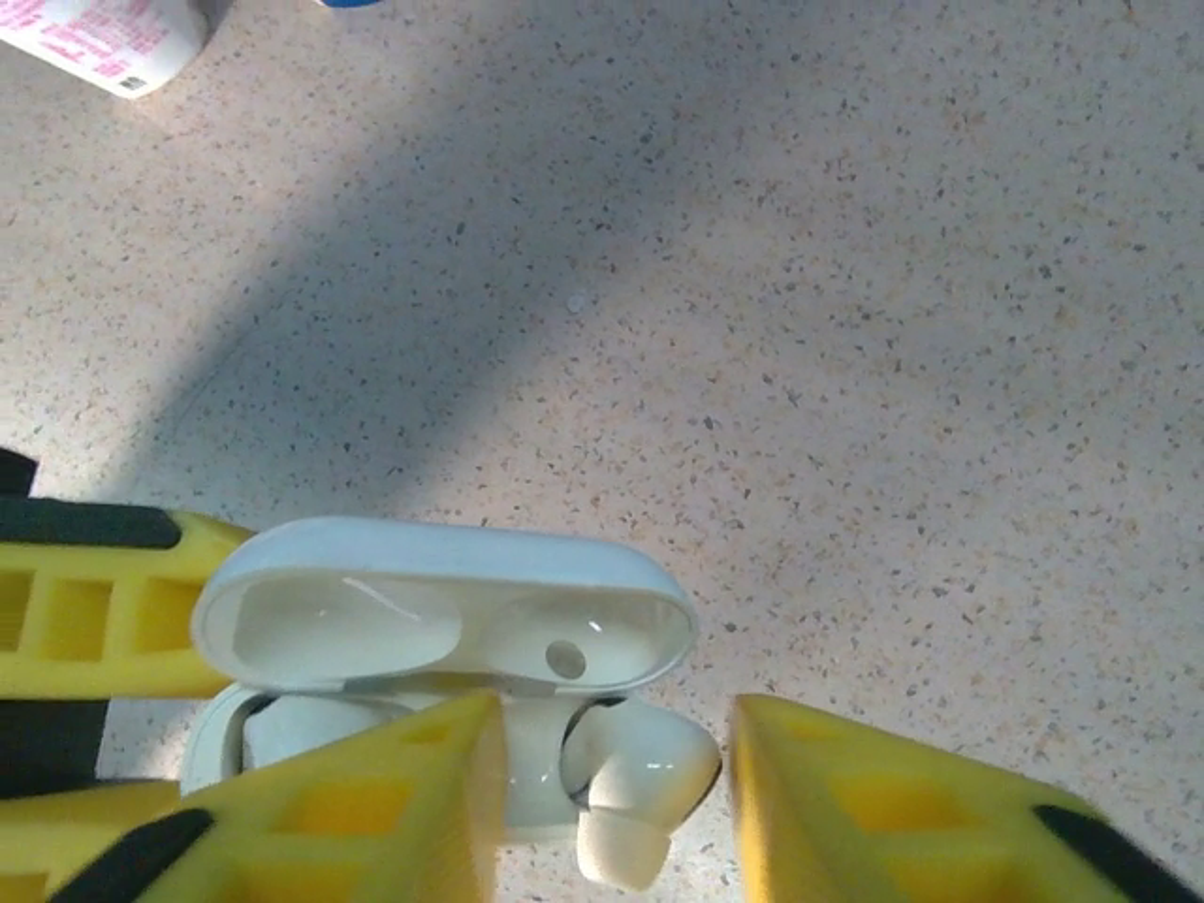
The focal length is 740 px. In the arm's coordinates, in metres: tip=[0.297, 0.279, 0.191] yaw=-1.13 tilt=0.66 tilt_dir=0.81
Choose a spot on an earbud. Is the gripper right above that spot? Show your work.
Earbud: pixel (636, 762)
Spot straight below the gripper: (623, 726)
Offset right in the picture ≈ 0.001 m
Offset up in the picture ≈ -0.004 m
Picture right, in the arm's axes = (cos(yaw), sin(yaw)) = (cos(-1.13), sin(-1.13)) = (0.427, -0.904)
Picture up, in the arm's axes = (-sin(yaw), cos(yaw)) = (0.904, 0.427)
Move = offset right × picture right + offset up × picture up = 0.001 × (0.427, -0.904) + (-0.004) × (0.904, 0.427) = (-0.003, -0.003) m
Goal = tip + move = (0.297, 0.279) + (-0.003, -0.003) = (0.294, 0.276) m
Distance to move = √((-0.003)² + (-0.003)²) = 0.004 m
Lined up (within 0.02 m)? 0.004 < 0.02, so yes
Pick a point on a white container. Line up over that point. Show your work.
White container: pixel (123, 46)
Spot straight below the gripper: (623, 726)
Offset right in the picture ≈ -0.272 m
Offset up in the picture ≈ 0.265 m
Picture right, in the arm's axes = (cos(yaw), sin(yaw)) = (cos(-1.13), sin(-1.13)) = (0.427, -0.904)
Picture up, in the arm's axes = (-sin(yaw), cos(yaw)) = (0.904, 0.427)
Move = offset right × picture right + offset up × picture up = -0.272 × (0.427, -0.904) + 0.265 × (0.904, 0.427) = (0.123, 0.359) m
Goal = tip + move = (0.297, 0.279) + (0.123, 0.359) = (0.420, 0.638) m
Distance to move = √(0.123² + 0.359²) = 0.379 m
Lined up before moving (within 0.02 m)? 0.379 ≥ 0.02, so no
